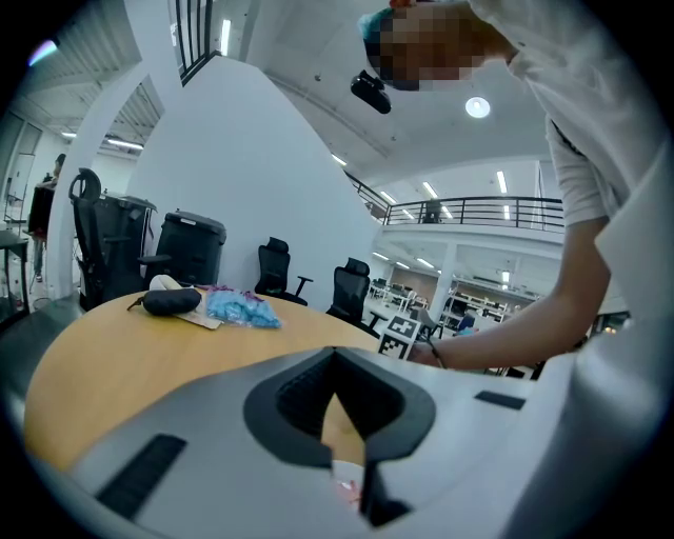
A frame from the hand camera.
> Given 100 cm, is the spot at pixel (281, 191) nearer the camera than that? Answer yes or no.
no
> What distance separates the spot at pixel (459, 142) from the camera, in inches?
around 114.7 in
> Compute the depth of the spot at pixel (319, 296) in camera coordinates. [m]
around 2.770 m
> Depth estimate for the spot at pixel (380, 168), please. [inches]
around 180.8 in
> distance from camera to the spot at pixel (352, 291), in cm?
around 182.7 cm
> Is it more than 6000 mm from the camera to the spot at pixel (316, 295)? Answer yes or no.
no
